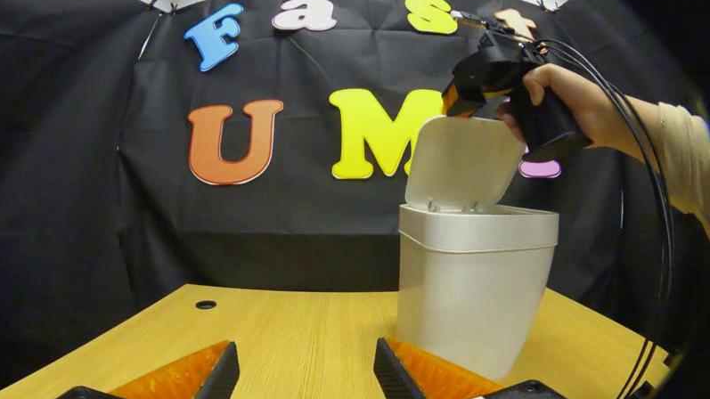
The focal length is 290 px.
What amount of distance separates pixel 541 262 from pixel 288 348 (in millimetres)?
418

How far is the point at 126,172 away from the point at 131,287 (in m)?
0.429

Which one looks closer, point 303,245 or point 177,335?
point 177,335

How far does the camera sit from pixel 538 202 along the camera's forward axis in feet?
2.437

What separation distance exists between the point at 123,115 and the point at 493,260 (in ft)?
3.504

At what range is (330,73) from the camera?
774mm

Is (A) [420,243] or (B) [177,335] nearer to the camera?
(A) [420,243]

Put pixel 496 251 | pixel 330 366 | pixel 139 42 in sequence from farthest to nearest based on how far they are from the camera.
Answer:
pixel 139 42
pixel 330 366
pixel 496 251

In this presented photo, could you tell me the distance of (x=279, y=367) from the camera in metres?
0.355

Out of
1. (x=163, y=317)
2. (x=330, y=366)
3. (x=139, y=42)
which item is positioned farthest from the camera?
(x=139, y=42)

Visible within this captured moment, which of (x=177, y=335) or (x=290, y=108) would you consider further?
(x=290, y=108)

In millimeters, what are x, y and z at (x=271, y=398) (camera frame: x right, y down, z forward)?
(-99, 296, 275)

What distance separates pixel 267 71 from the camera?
779 mm

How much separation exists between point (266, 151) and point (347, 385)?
2.180 feet

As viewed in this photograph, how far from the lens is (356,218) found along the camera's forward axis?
72.7cm

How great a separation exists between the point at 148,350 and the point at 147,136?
0.712m

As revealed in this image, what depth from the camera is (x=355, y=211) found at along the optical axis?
0.731 metres

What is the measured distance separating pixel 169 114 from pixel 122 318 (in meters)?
0.769

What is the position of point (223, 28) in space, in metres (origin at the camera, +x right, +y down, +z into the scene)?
(-0.425, -0.711, 0.765)

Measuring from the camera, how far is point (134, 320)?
42.2 centimetres

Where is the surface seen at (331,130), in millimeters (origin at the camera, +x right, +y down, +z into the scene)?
(-58, -216, 760)

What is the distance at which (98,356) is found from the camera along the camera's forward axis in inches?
10.07

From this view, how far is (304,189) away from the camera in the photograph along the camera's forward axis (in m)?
0.738
